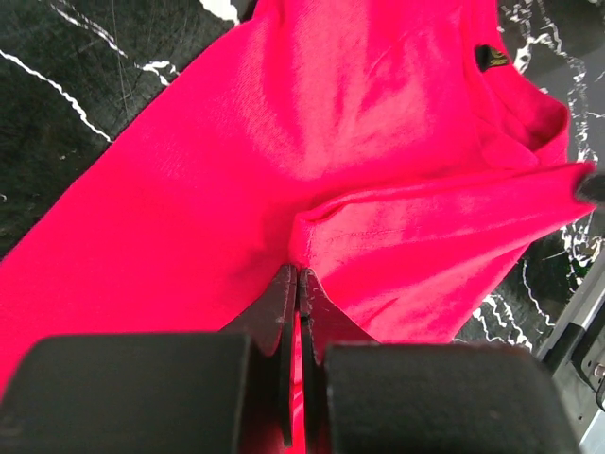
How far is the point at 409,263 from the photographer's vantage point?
191mm

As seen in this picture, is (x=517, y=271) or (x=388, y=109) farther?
(x=517, y=271)

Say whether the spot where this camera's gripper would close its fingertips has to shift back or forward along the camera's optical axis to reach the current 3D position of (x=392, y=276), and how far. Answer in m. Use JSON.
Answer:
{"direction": "forward", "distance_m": 0.039}

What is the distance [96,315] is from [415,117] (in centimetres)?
17.2

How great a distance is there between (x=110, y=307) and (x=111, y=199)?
0.043m

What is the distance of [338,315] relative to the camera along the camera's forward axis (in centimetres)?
9.5

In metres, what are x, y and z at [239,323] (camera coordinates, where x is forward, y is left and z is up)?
(0.088, 0.015, -0.022)

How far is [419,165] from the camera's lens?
19.9 cm

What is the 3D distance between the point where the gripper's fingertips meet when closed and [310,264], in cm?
1.8

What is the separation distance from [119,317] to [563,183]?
0.219 meters

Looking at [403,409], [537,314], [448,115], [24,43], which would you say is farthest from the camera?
[537,314]

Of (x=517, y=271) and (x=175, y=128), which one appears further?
(x=517, y=271)

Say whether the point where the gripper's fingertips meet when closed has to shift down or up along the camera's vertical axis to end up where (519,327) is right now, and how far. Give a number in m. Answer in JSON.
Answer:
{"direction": "down", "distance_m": 0.059}

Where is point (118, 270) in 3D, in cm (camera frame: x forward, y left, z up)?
(14.3, 7.2, -1.5)

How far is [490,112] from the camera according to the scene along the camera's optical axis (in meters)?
0.217

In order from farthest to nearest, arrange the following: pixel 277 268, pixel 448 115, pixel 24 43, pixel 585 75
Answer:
1. pixel 585 75
2. pixel 448 115
3. pixel 277 268
4. pixel 24 43

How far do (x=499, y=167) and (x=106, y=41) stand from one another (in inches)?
8.39

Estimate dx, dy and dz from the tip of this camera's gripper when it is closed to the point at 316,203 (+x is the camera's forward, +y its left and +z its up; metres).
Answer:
(0.024, -0.008, 0.032)

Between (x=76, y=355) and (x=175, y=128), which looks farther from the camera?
(x=175, y=128)

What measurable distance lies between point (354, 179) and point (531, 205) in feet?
0.322

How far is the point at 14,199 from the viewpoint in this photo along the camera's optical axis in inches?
5.00

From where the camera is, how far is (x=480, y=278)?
0.246 metres

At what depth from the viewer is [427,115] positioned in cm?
19.4

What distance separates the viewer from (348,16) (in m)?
0.158

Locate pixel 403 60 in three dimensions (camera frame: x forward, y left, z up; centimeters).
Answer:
(17.8, -4.8, 8.3)

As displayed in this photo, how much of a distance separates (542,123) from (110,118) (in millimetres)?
256

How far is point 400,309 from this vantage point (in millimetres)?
219
